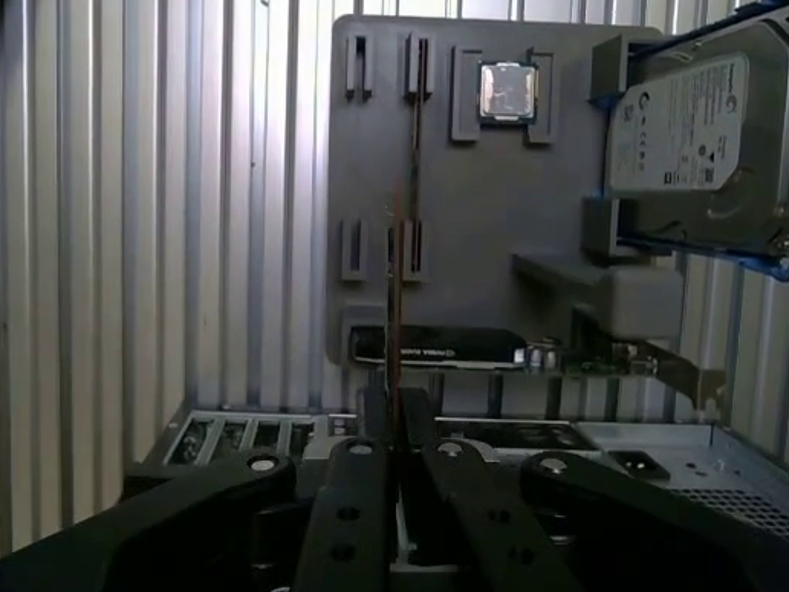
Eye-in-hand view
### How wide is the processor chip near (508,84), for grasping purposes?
around 3.4 cm

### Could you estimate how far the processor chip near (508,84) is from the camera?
around 35.6 cm

